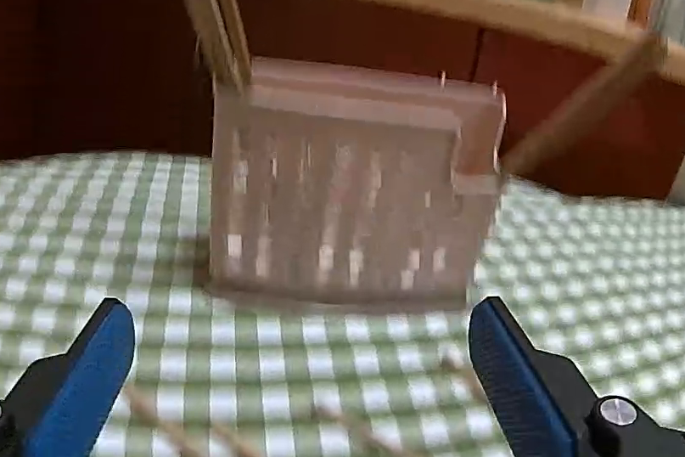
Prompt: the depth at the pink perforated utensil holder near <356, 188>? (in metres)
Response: 0.297 metres, roughly.

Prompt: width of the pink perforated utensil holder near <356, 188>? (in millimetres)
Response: That'd be about 174 millimetres.

